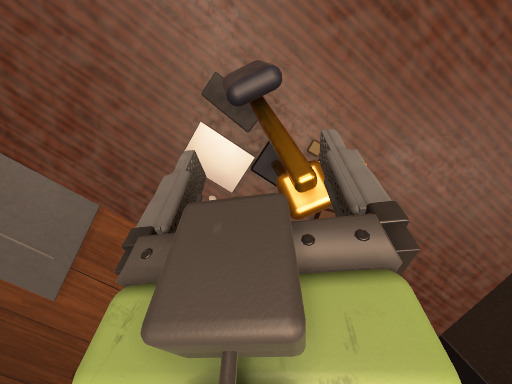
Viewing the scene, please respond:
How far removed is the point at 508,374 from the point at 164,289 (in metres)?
1.293

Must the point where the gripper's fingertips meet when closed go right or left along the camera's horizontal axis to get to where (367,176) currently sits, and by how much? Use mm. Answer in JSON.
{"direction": "right", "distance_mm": 54}

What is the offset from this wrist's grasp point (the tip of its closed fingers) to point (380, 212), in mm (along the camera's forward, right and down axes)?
(-75, 49, 37)

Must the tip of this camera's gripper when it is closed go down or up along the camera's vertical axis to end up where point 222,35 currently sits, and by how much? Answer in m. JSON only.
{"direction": "up", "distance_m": 0.361}

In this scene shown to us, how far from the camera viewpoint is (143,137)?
551 mm

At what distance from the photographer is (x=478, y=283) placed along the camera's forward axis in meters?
0.723

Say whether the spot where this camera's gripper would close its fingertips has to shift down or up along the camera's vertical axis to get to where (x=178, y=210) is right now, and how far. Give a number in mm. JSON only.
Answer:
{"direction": "down", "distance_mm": 40}

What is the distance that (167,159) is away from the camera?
1.867 ft

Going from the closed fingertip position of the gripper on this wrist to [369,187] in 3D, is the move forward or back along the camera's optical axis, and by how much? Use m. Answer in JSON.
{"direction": "back", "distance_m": 0.063}

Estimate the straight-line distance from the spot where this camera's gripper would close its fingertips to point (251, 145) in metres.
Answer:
0.423

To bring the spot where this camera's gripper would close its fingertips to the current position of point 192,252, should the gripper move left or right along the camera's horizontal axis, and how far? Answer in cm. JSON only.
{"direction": "left", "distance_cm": 1.7}

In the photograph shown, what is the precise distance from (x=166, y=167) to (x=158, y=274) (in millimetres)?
565

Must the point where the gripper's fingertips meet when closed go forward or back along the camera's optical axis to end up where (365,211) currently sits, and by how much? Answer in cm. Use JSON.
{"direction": "back", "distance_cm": 6.9}

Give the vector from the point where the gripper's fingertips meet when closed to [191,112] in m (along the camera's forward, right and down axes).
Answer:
(0.381, -0.178, -0.188)

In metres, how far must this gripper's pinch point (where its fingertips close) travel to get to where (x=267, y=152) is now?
0.411

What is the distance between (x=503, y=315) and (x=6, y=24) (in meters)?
1.866

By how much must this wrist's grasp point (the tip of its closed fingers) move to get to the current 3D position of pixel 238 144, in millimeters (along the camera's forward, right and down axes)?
(408, -52, -107)

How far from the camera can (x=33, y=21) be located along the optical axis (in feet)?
1.547

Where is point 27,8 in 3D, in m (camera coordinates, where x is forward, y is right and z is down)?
(0.464, -0.540, -0.434)

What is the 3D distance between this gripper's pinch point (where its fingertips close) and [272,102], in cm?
43.8
